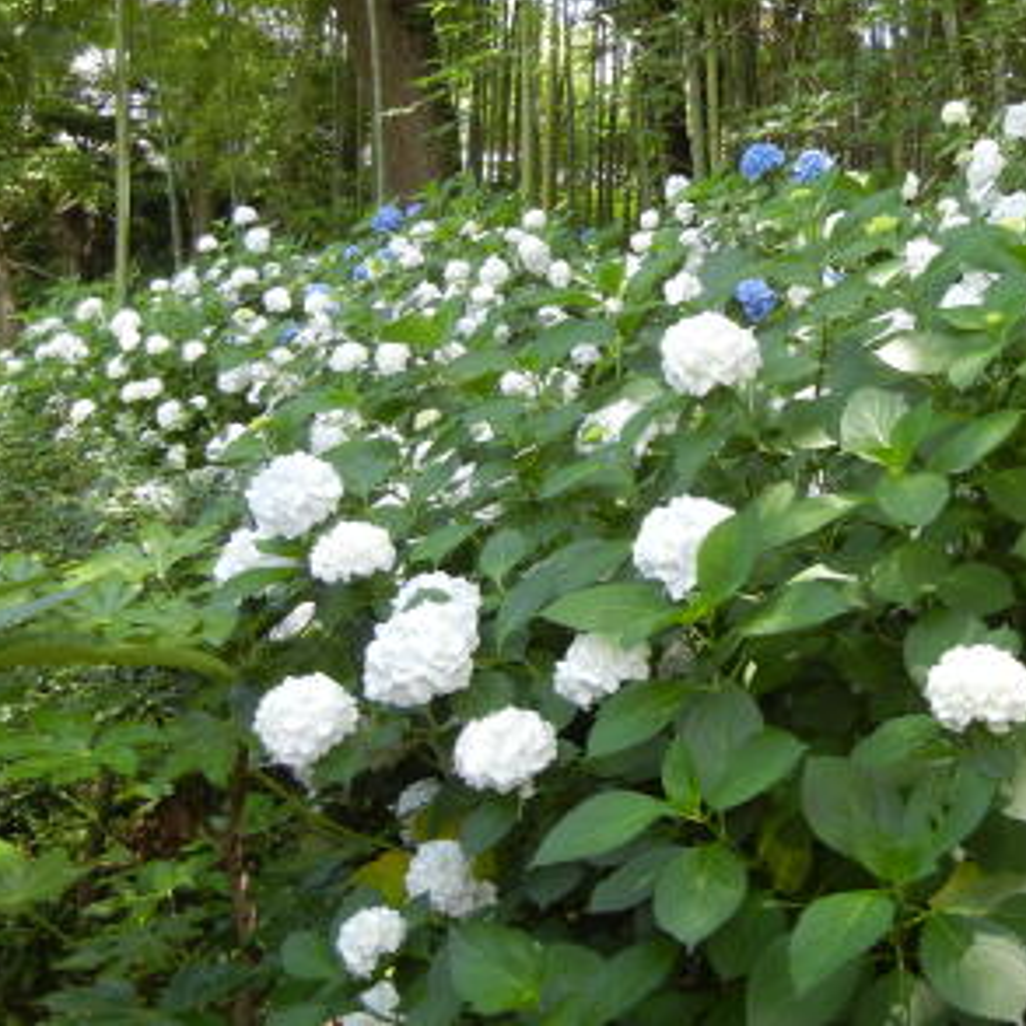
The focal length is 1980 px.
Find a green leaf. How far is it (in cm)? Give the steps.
Position in the image: (600, 824)
Edges: (534, 859), (663, 803)
Span in pixels = √((663 − 534)² + (859 − 803)²) = 141 px
Physical span ≈ 16.8 cm
Depth = focal length × physical span / span in pixels = 1980 × 16.8 / 141 = 235.9 cm
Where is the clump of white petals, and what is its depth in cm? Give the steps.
Position in the image: (421, 656)
Edges: (365, 691), (474, 618)
Span in pixels = √((474 − 365)² + (691 − 618)²) = 131 px
Physical span ≈ 17.9 cm
Depth = focal length × physical span / span in pixels = 1980 × 17.9 / 131 = 270.5 cm
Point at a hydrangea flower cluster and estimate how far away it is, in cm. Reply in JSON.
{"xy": [982, 688], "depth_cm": 231.4}
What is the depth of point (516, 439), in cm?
328.1
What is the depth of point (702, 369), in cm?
288.9
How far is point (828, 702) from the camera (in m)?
2.686
